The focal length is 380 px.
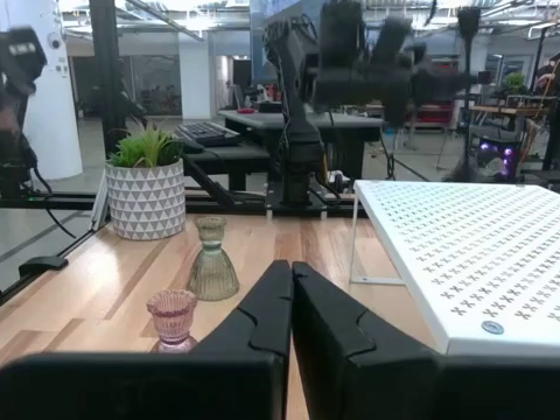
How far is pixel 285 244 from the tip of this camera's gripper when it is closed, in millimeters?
520

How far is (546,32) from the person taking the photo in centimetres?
378.0

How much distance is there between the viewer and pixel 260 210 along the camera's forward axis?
758 mm

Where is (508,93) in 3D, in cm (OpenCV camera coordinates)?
(217.7, -111.2, 374.3)

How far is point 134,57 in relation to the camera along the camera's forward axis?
3.844 m

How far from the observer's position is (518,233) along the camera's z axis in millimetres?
314

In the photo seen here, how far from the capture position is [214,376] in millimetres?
34

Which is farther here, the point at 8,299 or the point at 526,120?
the point at 526,120

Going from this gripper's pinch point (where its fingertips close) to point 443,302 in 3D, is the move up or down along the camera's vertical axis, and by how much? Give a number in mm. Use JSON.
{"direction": "down", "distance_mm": 31}

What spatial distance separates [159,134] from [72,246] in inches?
9.05

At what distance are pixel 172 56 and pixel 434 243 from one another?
13.581 feet

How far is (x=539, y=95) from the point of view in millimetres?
3508

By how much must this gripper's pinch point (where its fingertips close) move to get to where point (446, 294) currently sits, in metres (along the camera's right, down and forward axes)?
(0.089, 0.028, 0.108)

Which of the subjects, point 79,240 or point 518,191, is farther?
point 79,240

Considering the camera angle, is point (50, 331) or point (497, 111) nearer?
point (50, 331)

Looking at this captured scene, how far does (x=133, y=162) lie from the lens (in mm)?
605

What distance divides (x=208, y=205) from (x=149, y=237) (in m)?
0.168

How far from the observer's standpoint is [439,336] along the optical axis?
190 mm

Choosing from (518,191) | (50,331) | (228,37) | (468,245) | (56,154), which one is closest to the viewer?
(468,245)

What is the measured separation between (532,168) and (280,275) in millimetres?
4116

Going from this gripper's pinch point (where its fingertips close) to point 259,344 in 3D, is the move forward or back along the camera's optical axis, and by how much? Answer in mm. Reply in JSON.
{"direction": "back", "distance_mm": 50}

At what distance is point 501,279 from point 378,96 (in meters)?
0.341

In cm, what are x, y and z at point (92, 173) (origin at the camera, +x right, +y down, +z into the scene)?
(-186.9, -36.6, 364.1)

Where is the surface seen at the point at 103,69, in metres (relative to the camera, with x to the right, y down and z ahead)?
(-0.329, -0.261, 0.680)

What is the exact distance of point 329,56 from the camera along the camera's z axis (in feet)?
1.734

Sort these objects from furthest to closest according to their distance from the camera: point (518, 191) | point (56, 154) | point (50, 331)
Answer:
1. point (56, 154)
2. point (518, 191)
3. point (50, 331)

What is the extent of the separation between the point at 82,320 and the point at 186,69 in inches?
155.56
